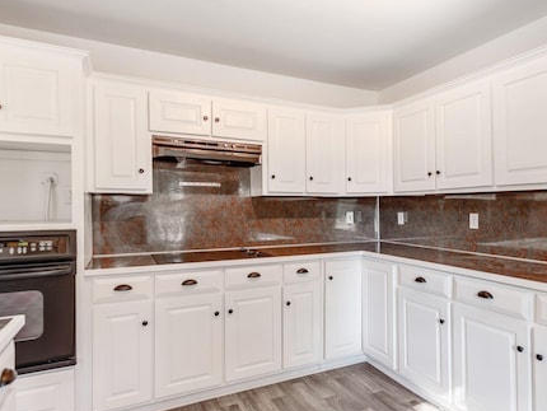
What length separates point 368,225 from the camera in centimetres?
370

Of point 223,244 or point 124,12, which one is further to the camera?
point 223,244

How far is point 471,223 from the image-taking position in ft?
8.68

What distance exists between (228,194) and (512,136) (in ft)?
6.97

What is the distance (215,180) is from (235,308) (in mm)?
1119

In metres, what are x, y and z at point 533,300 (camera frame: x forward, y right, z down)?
(1.59, 1.22, 0.45)

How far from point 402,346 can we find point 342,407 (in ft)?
1.91

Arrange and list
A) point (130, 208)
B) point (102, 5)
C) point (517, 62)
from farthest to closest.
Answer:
1. point (130, 208)
2. point (102, 5)
3. point (517, 62)

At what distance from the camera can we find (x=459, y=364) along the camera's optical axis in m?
1.99

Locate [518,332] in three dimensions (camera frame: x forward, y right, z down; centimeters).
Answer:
(166, 119, 62)

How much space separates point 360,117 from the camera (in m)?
3.19

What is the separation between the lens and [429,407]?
2184mm

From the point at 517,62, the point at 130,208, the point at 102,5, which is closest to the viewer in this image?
the point at 517,62

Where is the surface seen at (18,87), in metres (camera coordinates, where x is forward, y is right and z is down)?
(2.23, -1.31, -0.61)

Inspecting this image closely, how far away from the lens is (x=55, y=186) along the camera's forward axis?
275 cm

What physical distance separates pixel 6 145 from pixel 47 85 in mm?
486

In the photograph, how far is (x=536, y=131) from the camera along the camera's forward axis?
1.90m

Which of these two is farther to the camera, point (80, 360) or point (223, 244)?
point (223, 244)

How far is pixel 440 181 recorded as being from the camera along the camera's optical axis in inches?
101

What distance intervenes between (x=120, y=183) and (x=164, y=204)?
473mm

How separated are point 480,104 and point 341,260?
1.44m

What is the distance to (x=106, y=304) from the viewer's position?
230 cm

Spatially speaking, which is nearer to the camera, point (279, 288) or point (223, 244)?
point (279, 288)
